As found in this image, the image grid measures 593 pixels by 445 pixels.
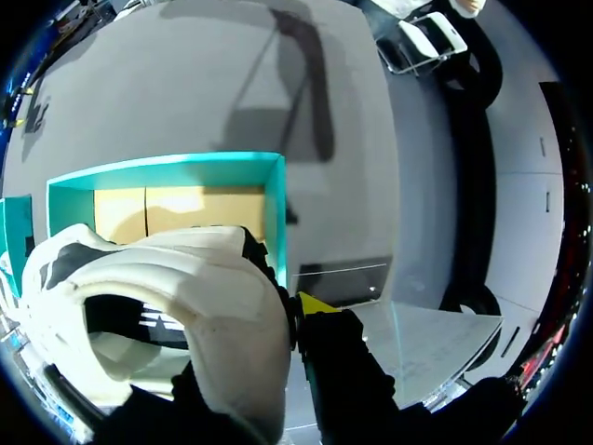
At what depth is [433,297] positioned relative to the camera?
1.501 metres

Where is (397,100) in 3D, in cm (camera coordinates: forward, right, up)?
(120.7, 82.8, 97.9)

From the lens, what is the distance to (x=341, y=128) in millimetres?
342

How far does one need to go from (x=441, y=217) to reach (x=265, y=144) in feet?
5.680

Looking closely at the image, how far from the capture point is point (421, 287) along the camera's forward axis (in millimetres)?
1425

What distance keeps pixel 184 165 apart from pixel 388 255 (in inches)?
16.18

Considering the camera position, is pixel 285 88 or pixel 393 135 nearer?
pixel 285 88

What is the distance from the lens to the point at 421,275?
1.406 meters

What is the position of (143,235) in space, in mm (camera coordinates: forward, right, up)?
(270, -267, -25)

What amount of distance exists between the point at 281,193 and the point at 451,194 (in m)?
1.946

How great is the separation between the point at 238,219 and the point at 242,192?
0.145 ft

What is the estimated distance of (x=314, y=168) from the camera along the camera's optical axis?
13.30 inches

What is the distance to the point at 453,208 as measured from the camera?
4.732 feet

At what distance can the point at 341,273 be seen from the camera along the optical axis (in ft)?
1.221

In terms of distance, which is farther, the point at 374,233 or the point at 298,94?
the point at 374,233

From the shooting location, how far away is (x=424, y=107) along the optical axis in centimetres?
128.1

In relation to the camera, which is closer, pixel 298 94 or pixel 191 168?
pixel 191 168
